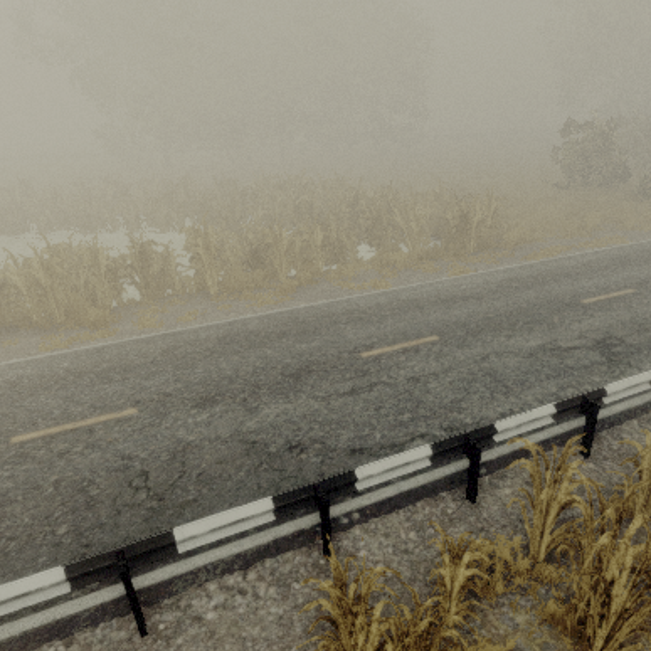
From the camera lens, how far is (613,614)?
12.4 feet

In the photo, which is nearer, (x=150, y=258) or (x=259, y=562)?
(x=259, y=562)

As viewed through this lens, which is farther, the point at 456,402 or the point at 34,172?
the point at 34,172

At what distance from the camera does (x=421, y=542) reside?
6.01 m

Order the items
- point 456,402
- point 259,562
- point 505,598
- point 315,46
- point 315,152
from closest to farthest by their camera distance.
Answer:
1. point 505,598
2. point 259,562
3. point 456,402
4. point 315,46
5. point 315,152

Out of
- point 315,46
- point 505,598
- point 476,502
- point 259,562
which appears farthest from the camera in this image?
point 315,46

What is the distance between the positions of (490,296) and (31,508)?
10.4 m

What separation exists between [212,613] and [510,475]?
416 cm

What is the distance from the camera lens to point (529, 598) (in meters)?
5.15

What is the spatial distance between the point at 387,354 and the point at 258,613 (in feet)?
19.3

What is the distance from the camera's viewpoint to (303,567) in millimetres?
5768

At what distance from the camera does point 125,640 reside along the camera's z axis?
508 cm

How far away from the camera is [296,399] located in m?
8.87

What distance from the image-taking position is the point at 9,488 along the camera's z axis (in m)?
7.13

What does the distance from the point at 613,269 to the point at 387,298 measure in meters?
6.59

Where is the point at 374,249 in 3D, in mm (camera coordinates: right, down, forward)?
(1880, -2679, 20329)

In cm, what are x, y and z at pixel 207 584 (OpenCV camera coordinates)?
(-126, 282, 563)

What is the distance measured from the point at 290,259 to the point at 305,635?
12.1 meters

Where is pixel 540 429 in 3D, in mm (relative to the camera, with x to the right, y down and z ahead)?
(3259, 1589, 7753)

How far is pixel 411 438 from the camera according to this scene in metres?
7.70

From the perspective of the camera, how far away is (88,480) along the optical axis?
7195 mm

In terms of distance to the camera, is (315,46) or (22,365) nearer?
(22,365)

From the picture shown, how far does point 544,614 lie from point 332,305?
9.31m
